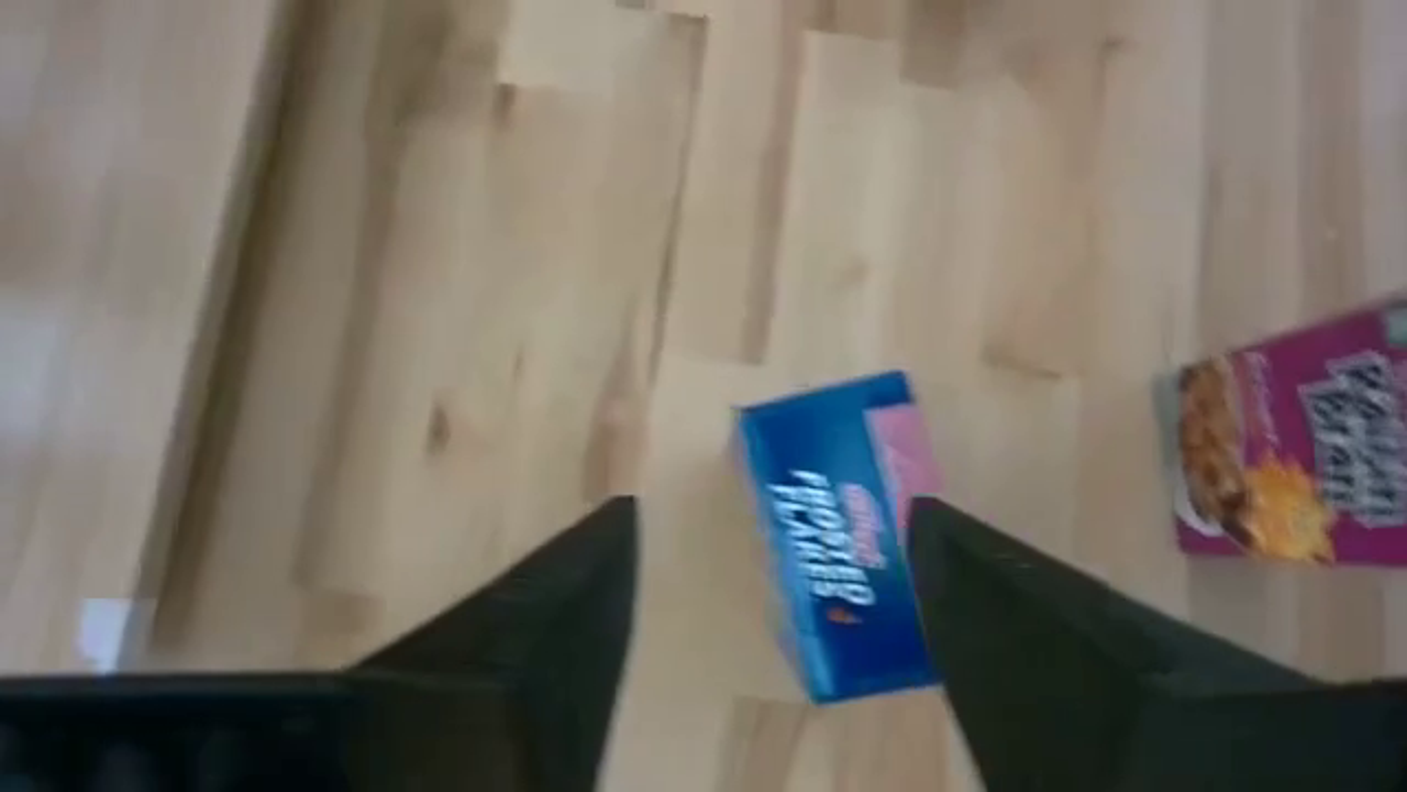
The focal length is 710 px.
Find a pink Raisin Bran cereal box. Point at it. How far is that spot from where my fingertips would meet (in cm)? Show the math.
Where the fingertips would meet: pixel (775, 527), depth: about 11.0 cm
Pink Raisin Bran cereal box: pixel (1282, 416), depth: about 22.9 cm
Forward = object depth - fingertip depth = 22.9 - 11.0 = 11.9 cm
Right of the fingertips: about 17.6 cm
Down from the fingertips: about -1.4 cm
Distance = sqrt(forward^2 + right^2 + down^2) = sqrt(11.9^2 + 17.6^2 + (-1.4)^2) = 21.3 cm
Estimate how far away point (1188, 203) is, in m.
0.30
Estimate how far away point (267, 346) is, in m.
0.29
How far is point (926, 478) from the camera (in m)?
0.16
